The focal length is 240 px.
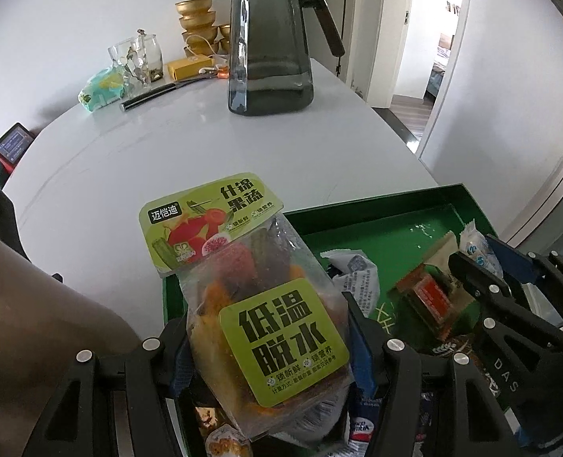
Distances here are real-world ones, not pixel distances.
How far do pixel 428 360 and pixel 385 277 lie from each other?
0.404ft

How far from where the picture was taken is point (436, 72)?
76.85 inches

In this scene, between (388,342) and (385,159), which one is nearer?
(388,342)

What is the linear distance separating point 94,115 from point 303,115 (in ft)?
1.54

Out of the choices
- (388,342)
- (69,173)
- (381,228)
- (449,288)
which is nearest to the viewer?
(388,342)

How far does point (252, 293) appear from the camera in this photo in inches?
3.52

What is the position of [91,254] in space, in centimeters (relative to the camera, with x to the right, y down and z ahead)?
(-19.5, 2.5, 19.3)

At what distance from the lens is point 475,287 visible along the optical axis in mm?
112

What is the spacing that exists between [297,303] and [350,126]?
304 mm

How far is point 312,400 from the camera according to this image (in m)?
0.08

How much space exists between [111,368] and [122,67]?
0.57m

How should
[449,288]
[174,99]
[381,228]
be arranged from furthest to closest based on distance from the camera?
[174,99]
[381,228]
[449,288]

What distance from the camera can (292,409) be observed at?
72 mm

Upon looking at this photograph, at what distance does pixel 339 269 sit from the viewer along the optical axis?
6.46 inches

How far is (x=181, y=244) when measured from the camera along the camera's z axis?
0.351ft

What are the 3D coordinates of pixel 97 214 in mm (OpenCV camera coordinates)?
(-212, -17, 222)

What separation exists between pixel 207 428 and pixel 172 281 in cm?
10.2

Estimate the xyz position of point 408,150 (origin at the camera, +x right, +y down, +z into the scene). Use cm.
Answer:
(17.8, -11.0, 29.4)

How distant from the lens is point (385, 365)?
0.07 m

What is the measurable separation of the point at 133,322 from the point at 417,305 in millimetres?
226

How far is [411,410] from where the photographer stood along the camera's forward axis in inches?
1.69

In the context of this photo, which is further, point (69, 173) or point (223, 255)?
point (69, 173)

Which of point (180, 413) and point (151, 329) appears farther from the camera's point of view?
point (151, 329)
